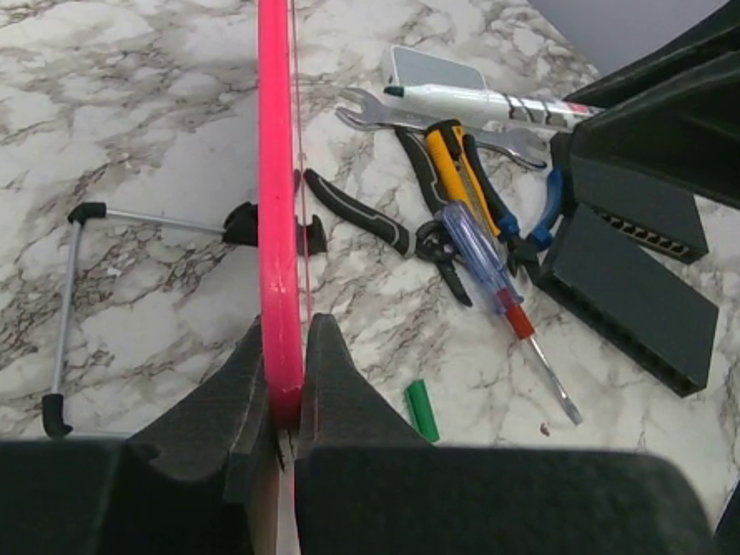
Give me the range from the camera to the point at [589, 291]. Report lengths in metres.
The depth at the point at [589, 291] is 0.546 meters.
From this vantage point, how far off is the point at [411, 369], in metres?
The camera is separated from the point at [411, 369] by 0.462 meters.
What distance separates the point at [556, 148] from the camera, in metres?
From the lens, the point at [556, 148] is about 0.657 meters away.
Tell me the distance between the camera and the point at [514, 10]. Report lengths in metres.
The point at [514, 10] is at a depth of 0.790 meters.
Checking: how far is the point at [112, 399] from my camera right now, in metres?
The point at [112, 399] lies at roughly 0.363 meters from the camera.
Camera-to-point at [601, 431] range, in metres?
The point at [601, 431] appears at a camera distance of 0.510 meters.
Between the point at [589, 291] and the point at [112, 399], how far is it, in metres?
A string stretched from the point at [112, 399] to the point at [589, 291] would measure 0.377 meters.
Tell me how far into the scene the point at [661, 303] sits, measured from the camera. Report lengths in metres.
The range from the camera to the point at [661, 303] is 0.579 meters.
